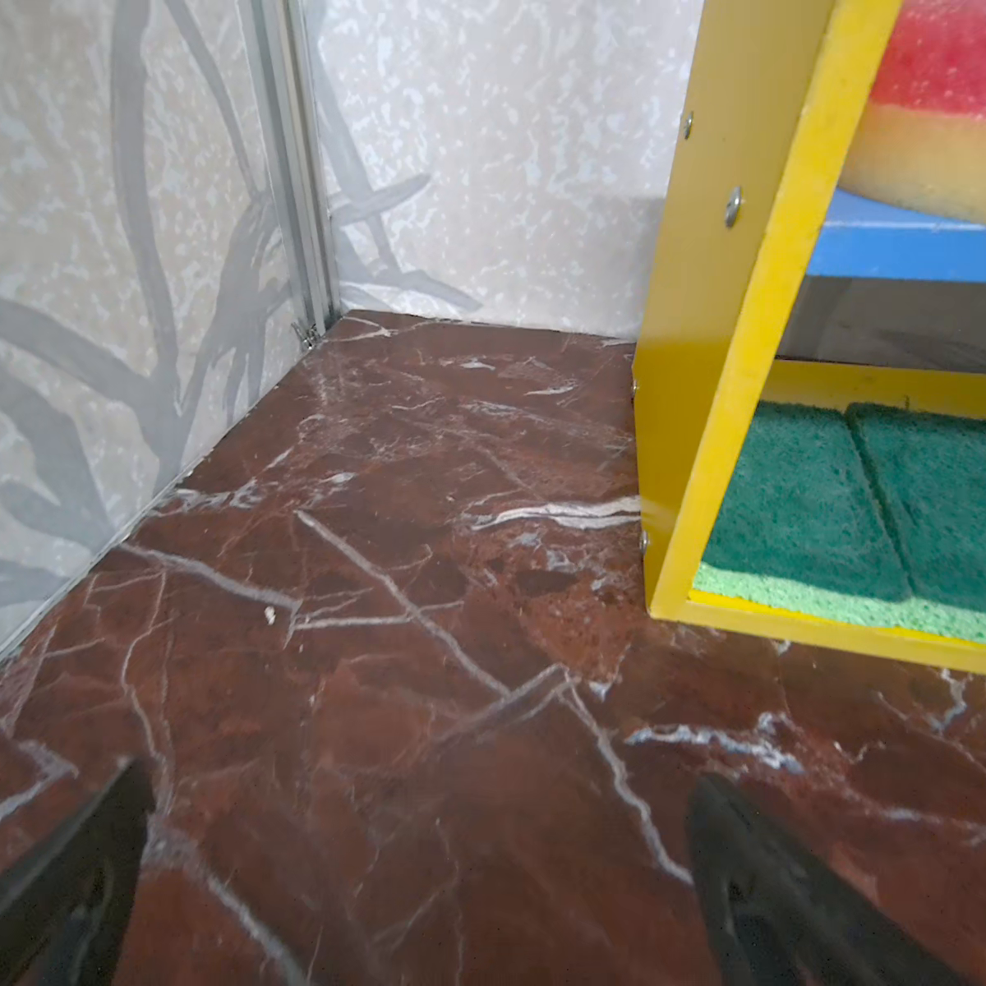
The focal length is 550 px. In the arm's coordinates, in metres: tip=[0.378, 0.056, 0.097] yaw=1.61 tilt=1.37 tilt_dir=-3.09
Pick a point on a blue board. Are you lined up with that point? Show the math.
Blue board: at (875, 241)
Where the gripper would land if it went straight down: (431, 974)
Error right in the picture ≈ 0.114 m
Error up in the picture ≈ 0.093 m
Picture right, in the arm's axes = (cos(yaw), sin(yaw)) = (cos(1.61), sin(1.61)) = (-0.039, 0.999)
Picture up, in the arm's axes = (-sin(yaw), cos(yaw)) = (-0.999, -0.039)
Move = error right × picture right + error up × picture up = 0.114 × (-0.039, 0.999) + 0.093 × (-0.999, -0.039) = (-0.097, 0.110) m
Goal = tip + move = (0.378, 0.056) + (-0.097, 0.110) = (0.281, 0.166) m
Distance to move = √((-0.097)² + 0.110²) = 0.147 m
Lined up (within 0.02 m)? 0.147 ≥ 0.02, so no
